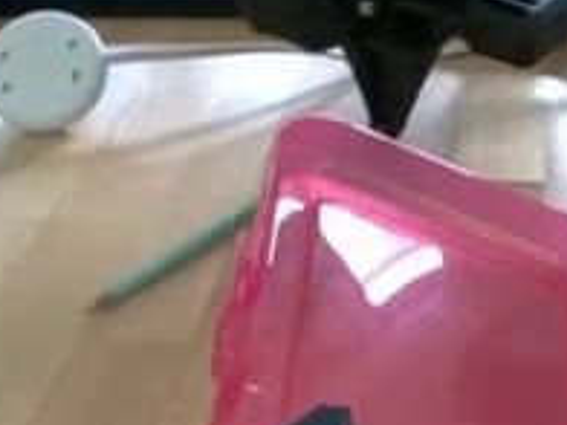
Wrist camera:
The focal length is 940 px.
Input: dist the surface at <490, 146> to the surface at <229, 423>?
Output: The surface at <490, 146> and the surface at <229, 423> sit about 30.1 cm from each other.
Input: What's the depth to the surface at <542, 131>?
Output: The surface at <542, 131> appears at a camera distance of 48.8 cm.
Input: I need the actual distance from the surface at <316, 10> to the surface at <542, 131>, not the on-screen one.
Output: The direct distance between the surface at <316, 10> and the surface at <542, 131> works out to 17.3 cm.
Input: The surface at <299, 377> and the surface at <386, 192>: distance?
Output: The surface at <386, 192> lies at a distance from the surface at <299, 377> of about 9.6 cm.
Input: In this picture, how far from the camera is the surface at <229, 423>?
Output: From the viewpoint of this photo, the surface at <229, 423> is 21.8 cm away.
